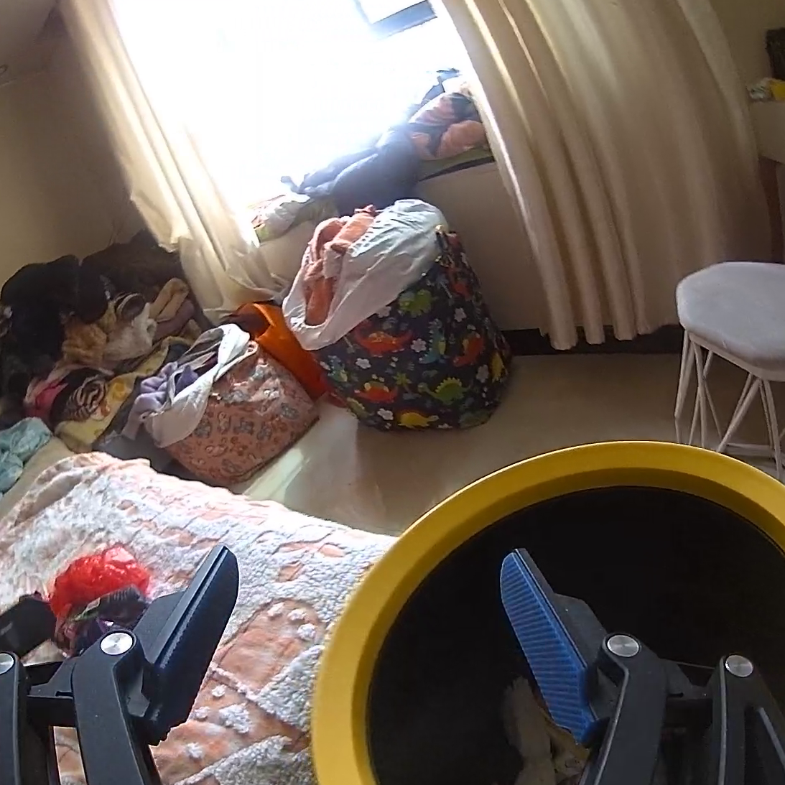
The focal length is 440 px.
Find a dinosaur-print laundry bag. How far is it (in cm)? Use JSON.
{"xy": [426, 362], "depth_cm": 107.0}
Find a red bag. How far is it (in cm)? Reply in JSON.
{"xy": [95, 576], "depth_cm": 29.9}
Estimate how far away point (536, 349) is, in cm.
130.5
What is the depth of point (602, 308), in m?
1.01
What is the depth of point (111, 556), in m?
0.31
